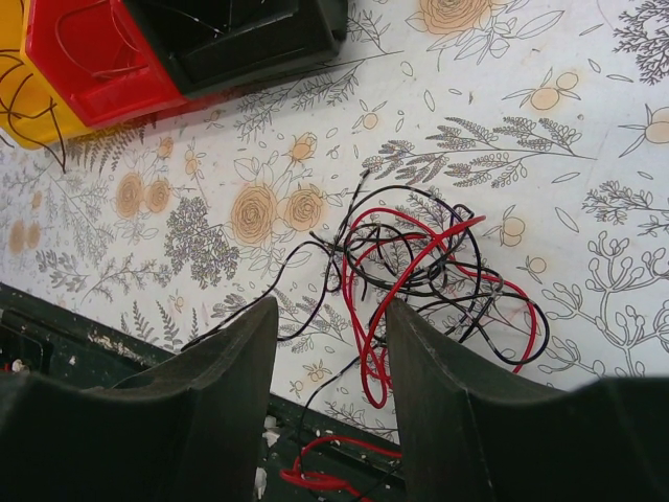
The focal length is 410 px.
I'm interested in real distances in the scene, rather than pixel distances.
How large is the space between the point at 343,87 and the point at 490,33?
8.4 centimetres

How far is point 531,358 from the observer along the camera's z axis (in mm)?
178

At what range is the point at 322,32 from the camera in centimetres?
21.0

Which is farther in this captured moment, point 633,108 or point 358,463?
point 358,463

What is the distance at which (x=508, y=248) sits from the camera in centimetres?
18.8

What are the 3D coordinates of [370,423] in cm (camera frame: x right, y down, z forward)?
(1.9, 8.8, 21.5)

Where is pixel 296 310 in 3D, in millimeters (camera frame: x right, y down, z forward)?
(-23, 33, 247)

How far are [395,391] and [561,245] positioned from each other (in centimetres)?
10.5

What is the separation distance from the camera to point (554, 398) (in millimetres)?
41

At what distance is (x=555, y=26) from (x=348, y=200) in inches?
5.05

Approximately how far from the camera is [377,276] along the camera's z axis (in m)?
0.221

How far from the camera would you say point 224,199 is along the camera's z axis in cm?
28.8

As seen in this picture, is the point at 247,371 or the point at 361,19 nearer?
the point at 247,371

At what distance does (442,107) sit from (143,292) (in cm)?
26.1

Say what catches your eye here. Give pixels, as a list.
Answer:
- tangled cables (418,263)

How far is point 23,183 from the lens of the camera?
18.27 inches

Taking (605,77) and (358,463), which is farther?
(358,463)

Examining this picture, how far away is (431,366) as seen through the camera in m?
0.084
